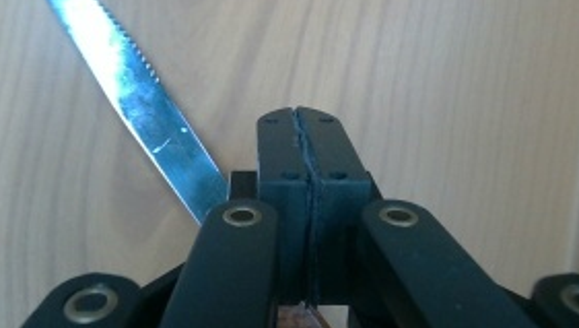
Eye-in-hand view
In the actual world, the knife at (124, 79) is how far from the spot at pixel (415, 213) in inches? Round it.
4in
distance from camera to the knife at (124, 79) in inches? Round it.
5in
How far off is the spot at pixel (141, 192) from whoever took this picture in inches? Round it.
5in
